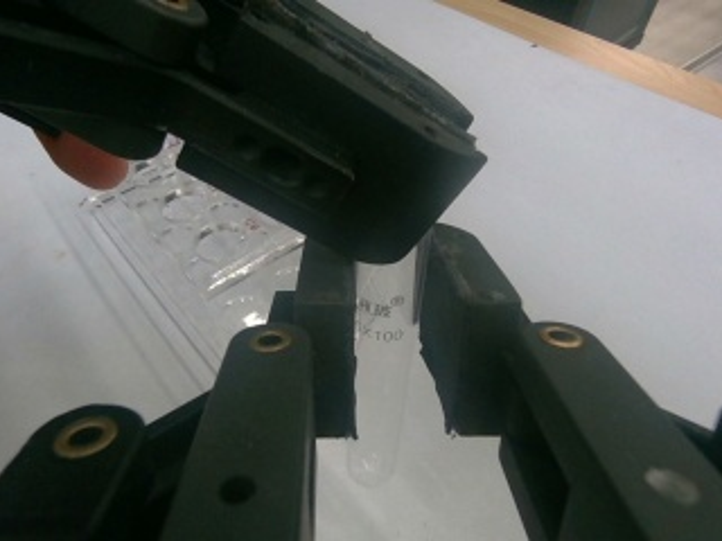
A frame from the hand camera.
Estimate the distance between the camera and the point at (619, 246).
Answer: 0.26 m, roughly.
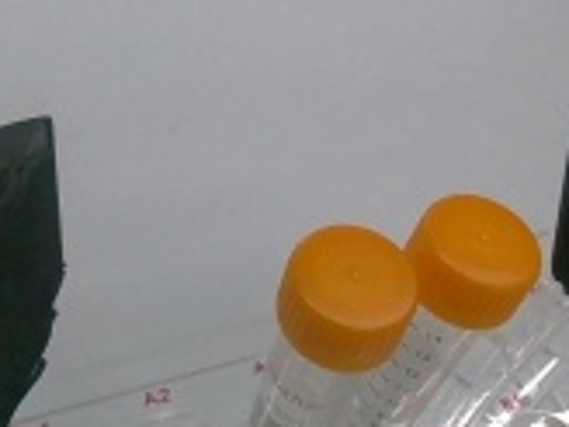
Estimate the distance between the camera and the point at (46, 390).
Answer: 0.22 m, roughly.
